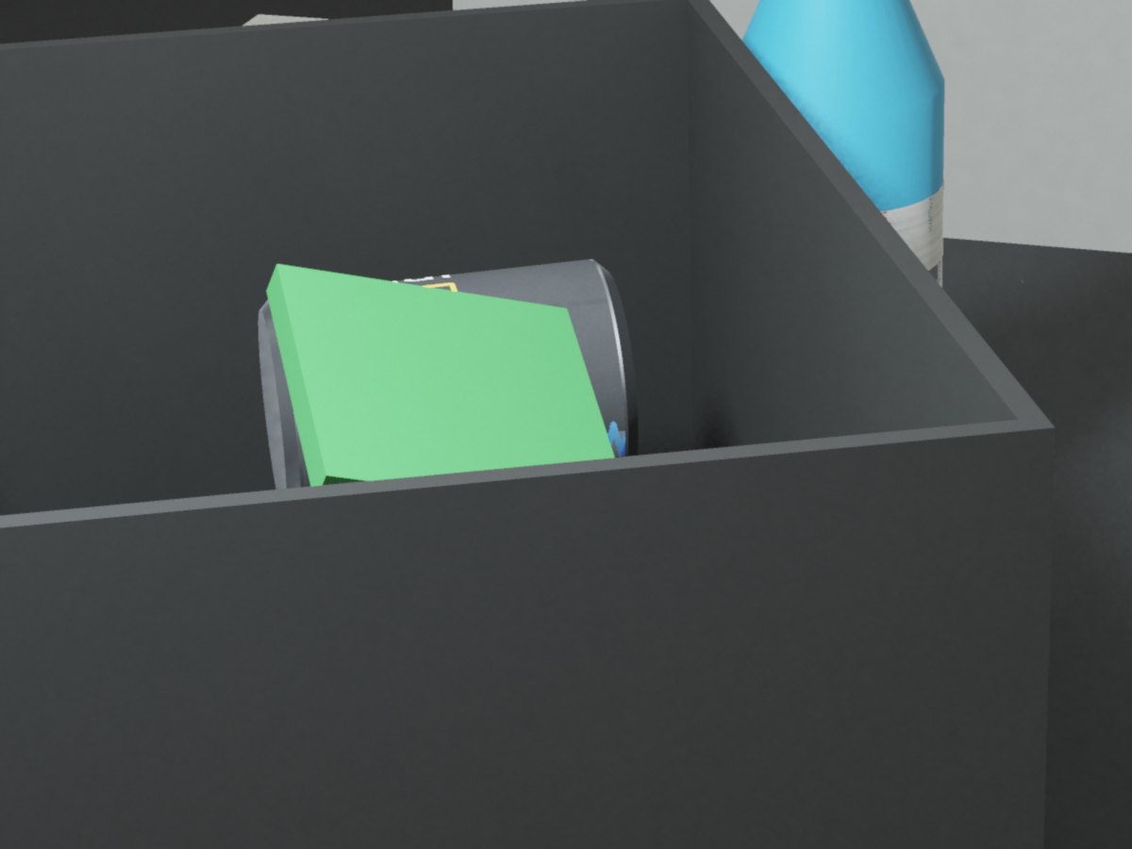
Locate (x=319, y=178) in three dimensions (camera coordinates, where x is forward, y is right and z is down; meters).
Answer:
(1.220, -0.084, -0.083)

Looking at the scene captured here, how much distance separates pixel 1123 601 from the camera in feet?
4.21

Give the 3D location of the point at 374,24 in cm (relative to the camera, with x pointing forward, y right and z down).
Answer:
(120.3, -6.4, -13.4)

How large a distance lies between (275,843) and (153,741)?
0.135ft

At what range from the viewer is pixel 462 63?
47.79 inches

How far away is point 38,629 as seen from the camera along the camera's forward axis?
0.83 metres

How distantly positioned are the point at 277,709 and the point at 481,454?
140 millimetres

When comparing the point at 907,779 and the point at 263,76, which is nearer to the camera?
the point at 907,779

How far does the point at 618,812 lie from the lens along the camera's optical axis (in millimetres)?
880

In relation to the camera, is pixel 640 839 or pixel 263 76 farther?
pixel 263 76

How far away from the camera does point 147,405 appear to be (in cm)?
123.9

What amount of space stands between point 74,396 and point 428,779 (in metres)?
0.40

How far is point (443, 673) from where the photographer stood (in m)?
0.86

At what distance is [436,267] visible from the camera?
48.80 inches

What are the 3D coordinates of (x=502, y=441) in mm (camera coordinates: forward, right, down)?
(979, -17, 5)

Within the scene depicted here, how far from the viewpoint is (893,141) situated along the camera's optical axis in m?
1.22

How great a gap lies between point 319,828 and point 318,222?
39.6 cm

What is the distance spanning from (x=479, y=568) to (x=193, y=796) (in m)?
0.09

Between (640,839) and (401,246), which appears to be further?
(401,246)

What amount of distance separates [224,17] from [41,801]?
4290mm

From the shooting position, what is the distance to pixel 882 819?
0.89 meters
